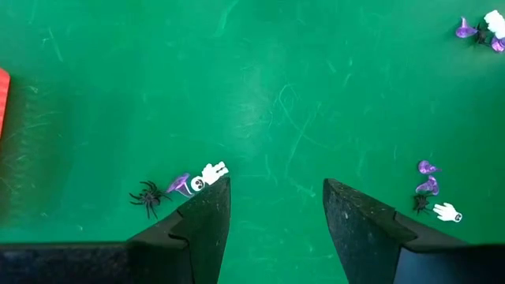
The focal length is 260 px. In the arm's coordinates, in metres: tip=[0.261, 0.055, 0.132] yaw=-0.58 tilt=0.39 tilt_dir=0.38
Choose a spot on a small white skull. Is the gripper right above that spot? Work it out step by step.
Small white skull: pixel (207, 173)
Spot straight below the gripper: (232, 160)
Offset right in the picture ~ -0.024 m
Offset up in the picture ~ -0.010 m
Picture right, in the arm's axes = (cos(yaw), sin(yaw)) = (cos(-0.58), sin(-0.58)) = (0.836, -0.548)
Picture up, in the arm's axes = (-sin(yaw), cos(yaw)) = (0.548, 0.836)
Move = offset right * picture right + offset up * picture up = -0.024 * (0.836, -0.548) + (-0.010) * (0.548, 0.836) = (-0.026, 0.005) m
Goal = tip + move = (0.261, 0.055) + (-0.026, 0.005) = (0.235, 0.060) m
Length of the move = sqrt((-0.026)**2 + 0.005**2) = 0.026 m
Lined up (within 0.02 m)? 0.026 >= 0.02, so no
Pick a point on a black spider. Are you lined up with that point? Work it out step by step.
Black spider: pixel (147, 194)
Spot straight below the gripper: (232, 160)
Offset right in the picture ~ -0.075 m
Offset up in the picture ~ -0.028 m
Picture right, in the arm's axes = (cos(yaw), sin(yaw)) = (cos(-0.58), sin(-0.58)) = (0.836, -0.548)
Picture up, in the arm's axes = (-sin(yaw), cos(yaw)) = (0.548, 0.836)
Move = offset right * picture right + offset up * picture up = -0.075 * (0.836, -0.548) + (-0.028) * (0.548, 0.836) = (-0.078, 0.018) m
Goal = tip + move = (0.261, 0.055) + (-0.078, 0.018) = (0.183, 0.073) m
Length of the move = sqrt((-0.078)**2 + 0.018**2) = 0.080 m
Lined up (within 0.02 m)? 0.080 >= 0.02, so no
